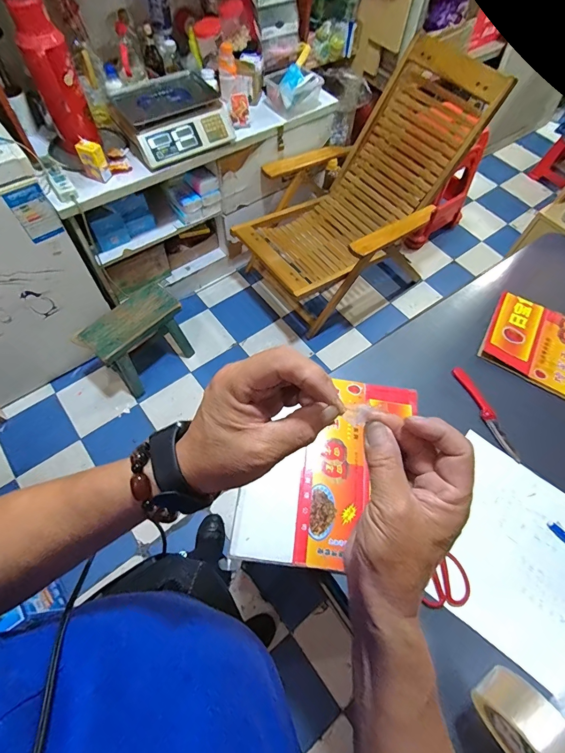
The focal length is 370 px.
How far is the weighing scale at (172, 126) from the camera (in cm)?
133.8
